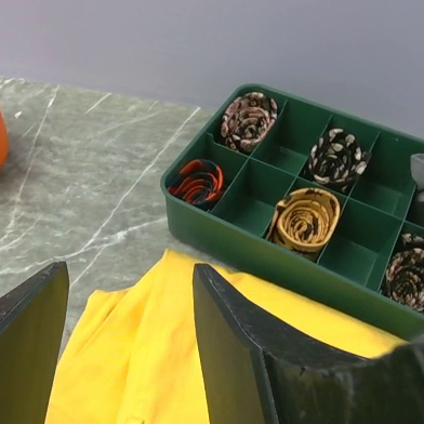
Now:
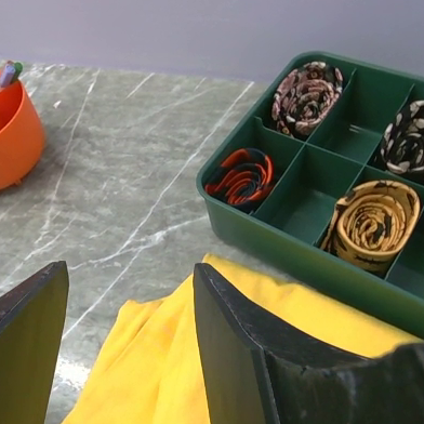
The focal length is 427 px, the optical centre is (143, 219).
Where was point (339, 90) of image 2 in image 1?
[274, 116]
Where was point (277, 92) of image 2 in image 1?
[225, 114]
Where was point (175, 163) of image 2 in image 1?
[133, 173]
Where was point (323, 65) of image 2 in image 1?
[261, 95]
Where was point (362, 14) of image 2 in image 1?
[292, 57]
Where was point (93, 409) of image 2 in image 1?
[67, 386]
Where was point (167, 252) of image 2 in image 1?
[128, 249]
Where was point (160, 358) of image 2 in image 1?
[128, 339]
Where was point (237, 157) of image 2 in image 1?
[193, 166]
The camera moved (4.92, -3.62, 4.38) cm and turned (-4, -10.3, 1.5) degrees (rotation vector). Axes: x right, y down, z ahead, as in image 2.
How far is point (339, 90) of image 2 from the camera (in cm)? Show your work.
In image 1: (274, 116)
Lens distortion: small
Corrected for the turn = (274, 116) rotated by (4, 10.3, -1.5) degrees = (364, 70)
Disparity in x = 364 - 339 = 25 px
Pixels from centre = 364 - 143 = 221 px
Depth = (focal length × move right - pixels from centre × move ahead) / disparity = (427 × 4.92 - 221 × 4.38) / 25 = (2100.84 - 967.98) / 25 = 1132.86 / 25 = 45.3 cm
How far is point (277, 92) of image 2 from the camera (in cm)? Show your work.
In image 1: (225, 114)
Lens distortion: small
Corrected for the turn = (225, 114) rotated by (4, 10.3, -1.5) degrees = (308, 72)
Disparity in x = 308 - 277 = 31 px
Pixels from centre = 308 - 143 = 165 px
Depth = (focal length × move right - pixels from centre × move ahead) / disparity = (427 × 4.92 - 165 × 4.38) / 31 = (2100.84 - 722.7) / 31 = 1378.14 / 31 = 44.5 cm
